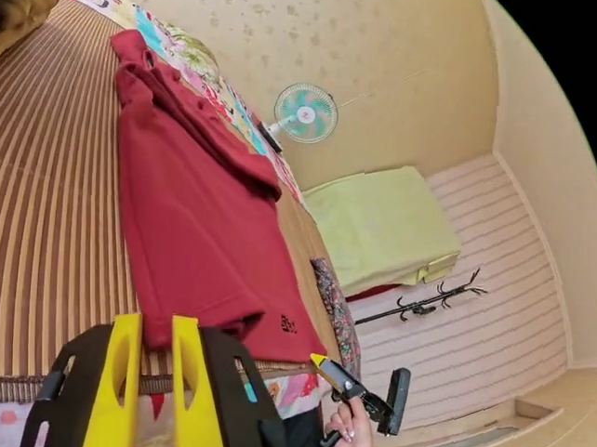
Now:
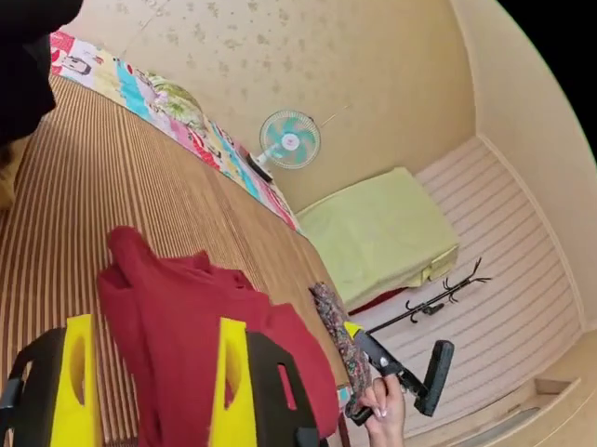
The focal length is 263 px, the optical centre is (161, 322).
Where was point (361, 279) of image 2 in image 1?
[356, 268]
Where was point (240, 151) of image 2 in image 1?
[252, 117]
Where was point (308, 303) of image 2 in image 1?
[309, 275]
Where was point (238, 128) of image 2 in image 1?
[253, 94]
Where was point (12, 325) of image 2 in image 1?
out of view
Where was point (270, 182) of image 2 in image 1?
[279, 153]
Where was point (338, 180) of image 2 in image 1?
[347, 167]
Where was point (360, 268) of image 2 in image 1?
[357, 256]
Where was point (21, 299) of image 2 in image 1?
out of view
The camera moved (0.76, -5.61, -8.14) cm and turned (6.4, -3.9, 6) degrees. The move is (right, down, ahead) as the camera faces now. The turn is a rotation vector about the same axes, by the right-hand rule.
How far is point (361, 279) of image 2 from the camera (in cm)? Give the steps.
Match in image 1: (356, 268)
Lens distortion: too large to triangulate
Estimated depth ≈ 168.4 cm
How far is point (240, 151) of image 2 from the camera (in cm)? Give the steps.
Match in image 1: (252, 117)
Lens distortion: too large to triangulate
Estimated depth ≈ 131.5 cm
